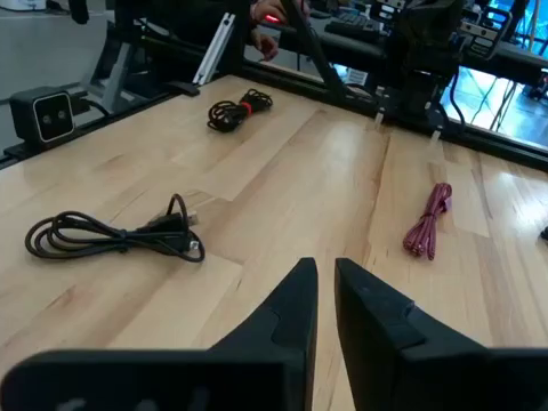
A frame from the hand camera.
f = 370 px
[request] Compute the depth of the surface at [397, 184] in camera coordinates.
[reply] about 47.1 cm
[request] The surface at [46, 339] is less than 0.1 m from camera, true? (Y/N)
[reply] N
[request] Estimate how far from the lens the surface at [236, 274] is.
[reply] about 28.4 cm
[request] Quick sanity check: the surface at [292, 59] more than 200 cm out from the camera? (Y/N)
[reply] N
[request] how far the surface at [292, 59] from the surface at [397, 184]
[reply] about 52.8 cm
